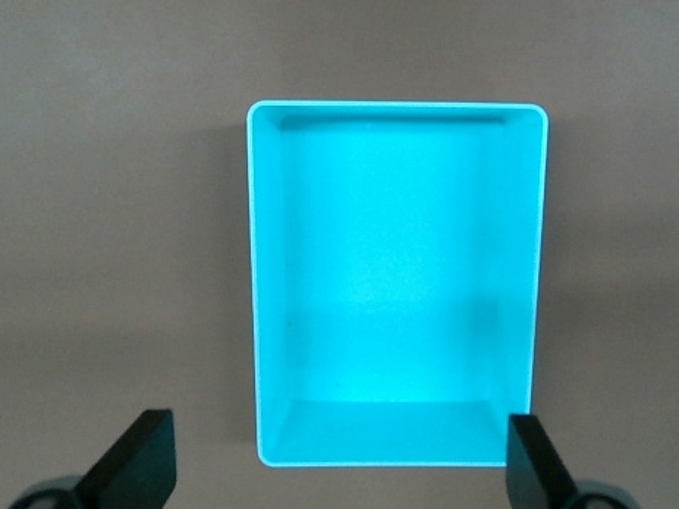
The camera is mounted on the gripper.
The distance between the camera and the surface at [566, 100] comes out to 522 mm.
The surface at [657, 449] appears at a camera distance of 592 mm.
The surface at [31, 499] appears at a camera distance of 115 mm.
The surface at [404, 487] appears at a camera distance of 620 mm.
